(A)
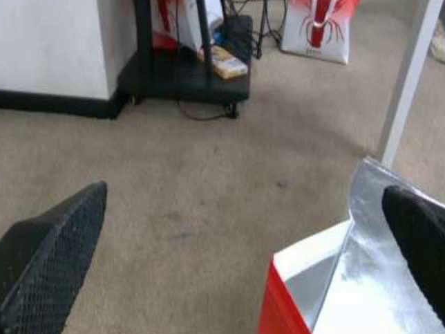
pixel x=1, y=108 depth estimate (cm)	104.9
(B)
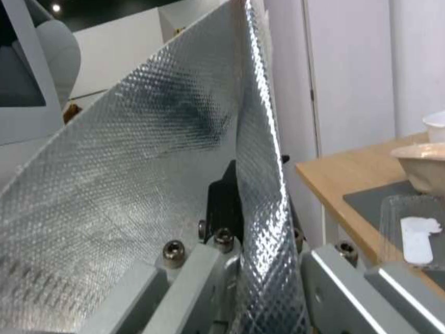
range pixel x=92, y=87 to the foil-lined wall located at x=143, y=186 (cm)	318.3
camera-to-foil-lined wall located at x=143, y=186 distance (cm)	16.2
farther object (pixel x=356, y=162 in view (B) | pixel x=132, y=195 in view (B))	pixel x=356, y=162 in view (B)
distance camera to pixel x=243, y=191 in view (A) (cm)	83.6
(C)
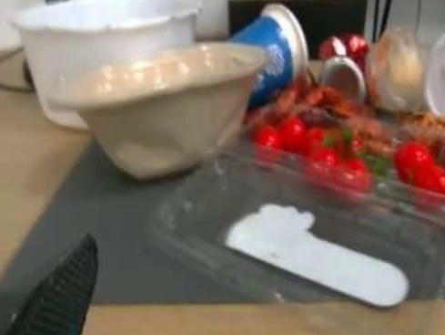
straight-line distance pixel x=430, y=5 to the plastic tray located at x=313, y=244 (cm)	295.2
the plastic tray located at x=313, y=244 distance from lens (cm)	29.8
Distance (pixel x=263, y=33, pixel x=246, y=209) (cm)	23.5
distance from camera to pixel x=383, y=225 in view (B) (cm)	45.5
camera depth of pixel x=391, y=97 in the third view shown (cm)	49.4
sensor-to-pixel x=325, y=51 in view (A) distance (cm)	145.4
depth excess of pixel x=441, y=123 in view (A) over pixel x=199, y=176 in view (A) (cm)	26.8
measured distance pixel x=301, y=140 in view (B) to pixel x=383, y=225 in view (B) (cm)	104.2
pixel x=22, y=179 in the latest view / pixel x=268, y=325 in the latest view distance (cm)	27.5
